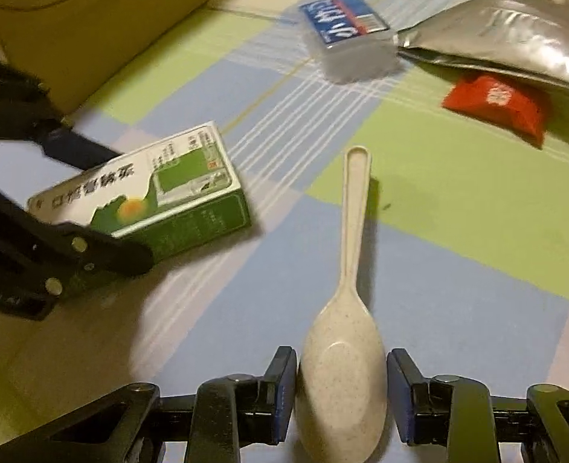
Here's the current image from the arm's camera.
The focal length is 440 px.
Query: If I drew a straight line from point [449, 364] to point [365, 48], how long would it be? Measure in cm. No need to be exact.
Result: 20 centimetres
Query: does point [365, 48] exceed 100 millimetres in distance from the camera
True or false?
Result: True.
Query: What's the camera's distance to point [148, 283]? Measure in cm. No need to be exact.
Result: That's 21 centimetres.
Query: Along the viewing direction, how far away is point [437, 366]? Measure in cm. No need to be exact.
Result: It's 16 centimetres away.
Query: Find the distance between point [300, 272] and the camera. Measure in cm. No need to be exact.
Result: Point [300, 272] sits about 20 centimetres away.
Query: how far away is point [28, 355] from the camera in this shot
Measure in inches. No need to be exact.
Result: The camera is 8 inches from point [28, 355].
